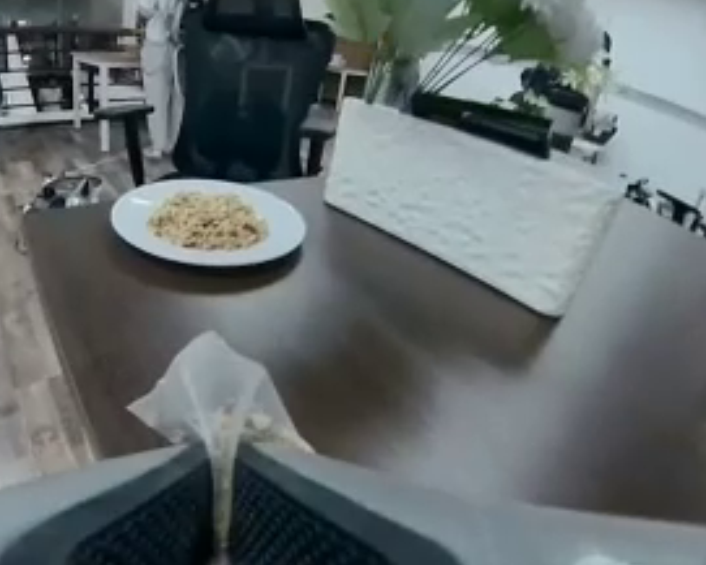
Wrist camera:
Of the spot at x=256, y=27 and the spot at x=139, y=308, which one is farther from the camera? Reply in plain English.
=> The spot at x=256, y=27 is farther.
The spot at x=444, y=253 is how far from the camera (meters)? Reply in plain English.
=> It's roughly 0.347 metres from the lens.
The spot at x=248, y=68 or the spot at x=194, y=334, which one's closer? Reply in plain English.
=> The spot at x=194, y=334, it seems.
The spot at x=410, y=3 and the spot at x=418, y=248: which of them is farther from the lens? Reply in plain English.
=> My answer is the spot at x=418, y=248.
How far is the spot at x=248, y=68 away from the spot at x=256, y=27 (meters)? Reply in plain English.
=> I'd say 0.139 metres.
Estimate the real-world distance between the spot at x=139, y=308 and the spot at x=418, y=248. (Unit: meters) Reply in plain English.
=> roughly 0.246 metres
